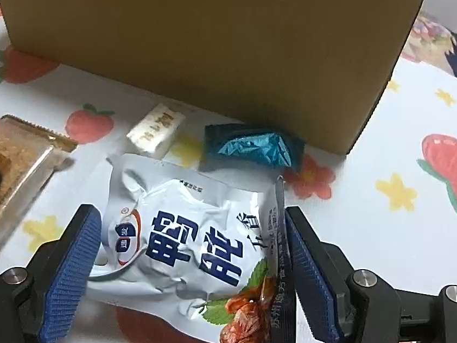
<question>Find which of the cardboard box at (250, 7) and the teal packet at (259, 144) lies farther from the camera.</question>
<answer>the teal packet</answer>
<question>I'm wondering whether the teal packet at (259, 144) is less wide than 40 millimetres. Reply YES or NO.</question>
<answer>YES</answer>
